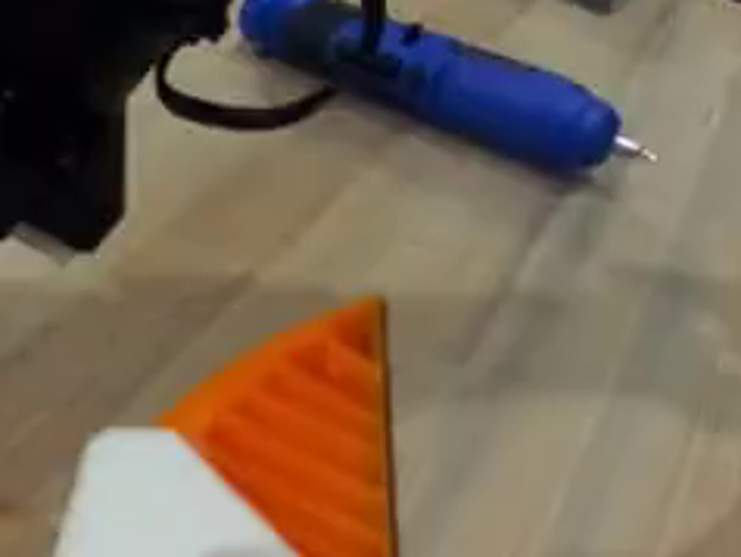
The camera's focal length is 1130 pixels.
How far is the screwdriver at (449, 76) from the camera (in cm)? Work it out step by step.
Actual size ≈ 4.2 cm
Edge pixels: (433, 123), (461, 44)
Apparent size = √((461 - 433)² + (123 - 44)²) = 84 px
Distance from the camera = focal length × actual size / apparent size = 1130 × 4.2 / 84 = 56.5 cm
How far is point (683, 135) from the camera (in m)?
0.67
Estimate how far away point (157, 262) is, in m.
0.45
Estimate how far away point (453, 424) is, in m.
0.42
